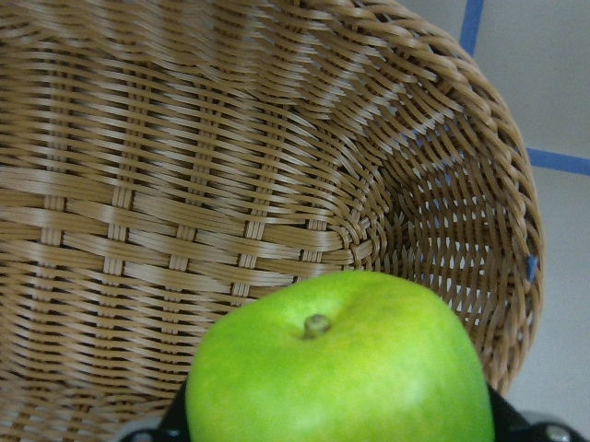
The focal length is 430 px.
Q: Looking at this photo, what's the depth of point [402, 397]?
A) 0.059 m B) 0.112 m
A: B) 0.112 m
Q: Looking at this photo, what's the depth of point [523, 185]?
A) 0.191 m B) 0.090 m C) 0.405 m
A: A) 0.191 m
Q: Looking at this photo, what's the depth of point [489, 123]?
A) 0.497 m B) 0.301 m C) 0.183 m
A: C) 0.183 m
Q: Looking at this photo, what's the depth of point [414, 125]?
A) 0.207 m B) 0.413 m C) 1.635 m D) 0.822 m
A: A) 0.207 m
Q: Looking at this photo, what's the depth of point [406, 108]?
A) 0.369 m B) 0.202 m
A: B) 0.202 m
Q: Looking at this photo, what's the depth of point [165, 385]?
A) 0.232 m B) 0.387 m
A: A) 0.232 m
